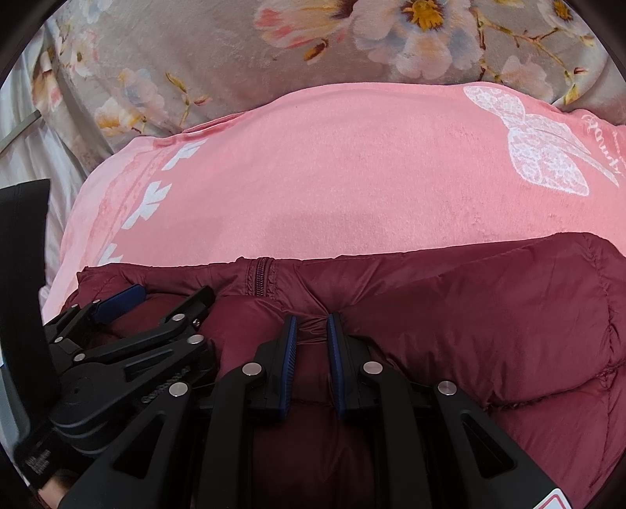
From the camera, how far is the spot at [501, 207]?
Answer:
Roughly 14.0 centimetres.
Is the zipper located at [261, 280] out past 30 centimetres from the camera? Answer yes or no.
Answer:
No.
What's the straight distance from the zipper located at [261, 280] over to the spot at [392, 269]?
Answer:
Roughly 7.2 centimetres.
